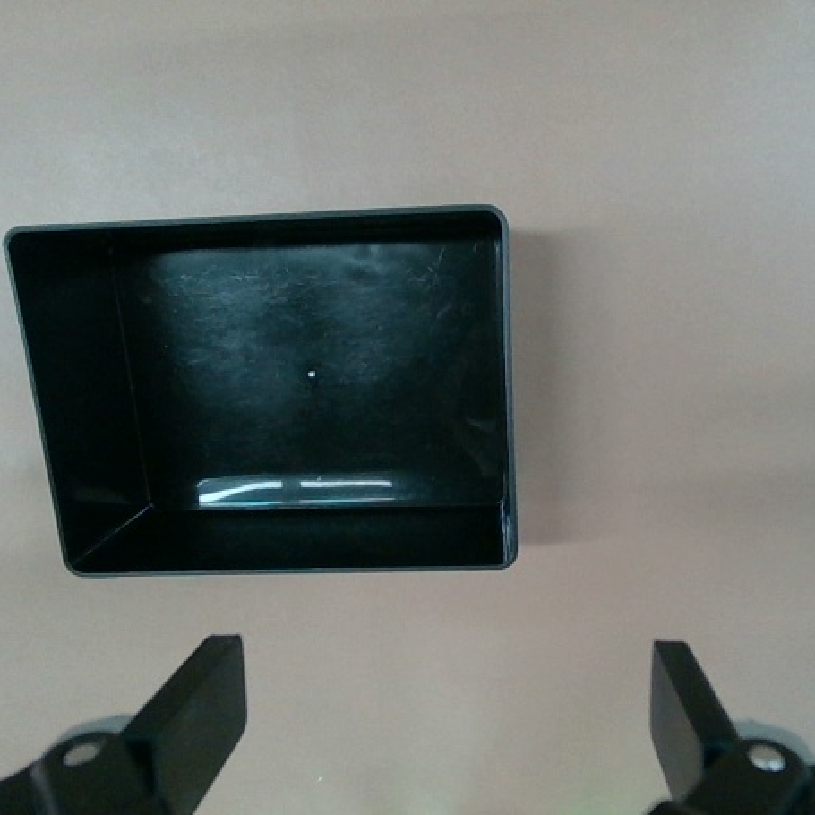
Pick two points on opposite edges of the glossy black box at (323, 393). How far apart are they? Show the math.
Physical size ≈ 31.3 cm
Edge pixels: (36, 408), (507, 385)
Size in pixels = sqrt((507 - 36)^2 + (408 - 385)^2) = 472 px
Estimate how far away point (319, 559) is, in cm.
47.0
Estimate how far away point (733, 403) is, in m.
0.535
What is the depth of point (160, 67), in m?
0.495
